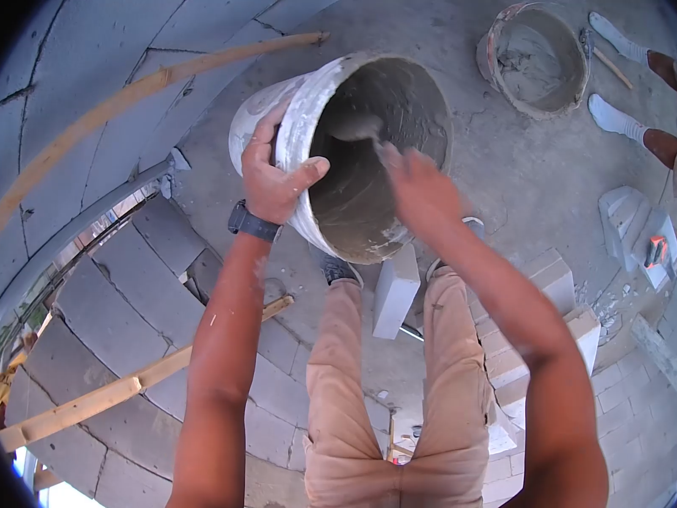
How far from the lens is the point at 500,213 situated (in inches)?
27.61

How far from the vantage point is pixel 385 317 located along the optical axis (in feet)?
2.401

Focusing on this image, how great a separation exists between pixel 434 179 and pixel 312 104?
0.182 m

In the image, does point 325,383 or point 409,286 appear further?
point 409,286

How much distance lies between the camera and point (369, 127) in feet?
1.250

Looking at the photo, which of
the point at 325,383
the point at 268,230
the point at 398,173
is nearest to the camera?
the point at 268,230

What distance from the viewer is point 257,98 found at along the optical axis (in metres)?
0.417

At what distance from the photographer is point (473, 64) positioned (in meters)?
0.470

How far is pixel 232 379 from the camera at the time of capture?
27.3 centimetres

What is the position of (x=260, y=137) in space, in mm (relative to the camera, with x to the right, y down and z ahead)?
(-89, -130, 262)

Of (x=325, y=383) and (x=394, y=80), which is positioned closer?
(x=394, y=80)

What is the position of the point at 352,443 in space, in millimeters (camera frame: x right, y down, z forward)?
(22, 403, 449)

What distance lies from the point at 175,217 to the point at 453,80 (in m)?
1.007

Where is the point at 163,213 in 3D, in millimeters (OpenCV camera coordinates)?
(-645, -150, 790)

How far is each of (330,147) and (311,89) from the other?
1.267 ft

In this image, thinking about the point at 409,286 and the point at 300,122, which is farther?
the point at 409,286

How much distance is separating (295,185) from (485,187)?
64.4cm

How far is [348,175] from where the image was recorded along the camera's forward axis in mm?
595

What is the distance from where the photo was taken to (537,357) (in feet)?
0.752

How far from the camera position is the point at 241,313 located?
0.288 m

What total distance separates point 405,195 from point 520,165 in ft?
1.802

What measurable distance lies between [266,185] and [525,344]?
363 mm

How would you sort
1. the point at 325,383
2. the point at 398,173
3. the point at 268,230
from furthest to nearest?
1. the point at 325,383
2. the point at 398,173
3. the point at 268,230
